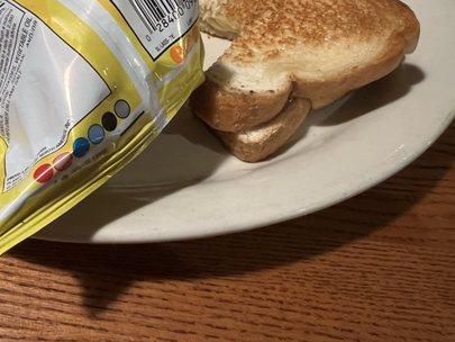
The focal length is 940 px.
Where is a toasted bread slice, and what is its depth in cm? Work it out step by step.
Position in the image: (292, 29)
Endpoints: (202, 29), (411, 11)
Span in pixels = sqrt((411 - 202)**2 + (29 - 11)**2) = 210 px
Actual span ~ 9.9 cm
Depth = focal length * actual span / span in pixels = 940 * 9.9 / 210 = 44.3 cm
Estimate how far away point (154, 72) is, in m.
0.37
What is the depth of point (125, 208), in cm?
36.7
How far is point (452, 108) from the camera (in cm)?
39.6
